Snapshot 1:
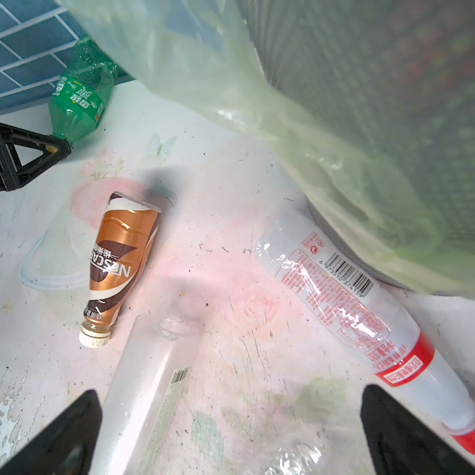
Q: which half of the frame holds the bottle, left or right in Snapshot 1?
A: left
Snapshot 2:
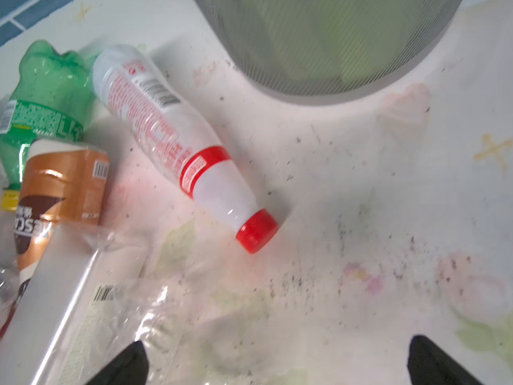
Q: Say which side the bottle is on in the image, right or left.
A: left
